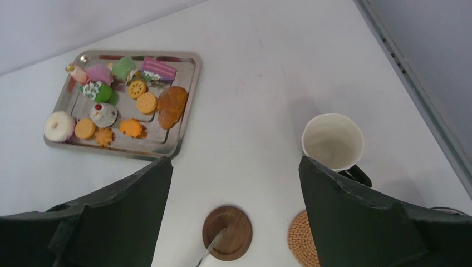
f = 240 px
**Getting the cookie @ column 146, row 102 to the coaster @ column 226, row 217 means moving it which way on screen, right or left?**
right

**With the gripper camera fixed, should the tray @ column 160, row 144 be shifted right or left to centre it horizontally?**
right

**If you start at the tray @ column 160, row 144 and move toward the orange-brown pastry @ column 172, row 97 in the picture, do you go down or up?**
up

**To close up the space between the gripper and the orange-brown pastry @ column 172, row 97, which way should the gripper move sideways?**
left

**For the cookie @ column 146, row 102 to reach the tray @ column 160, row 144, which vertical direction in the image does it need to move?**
down

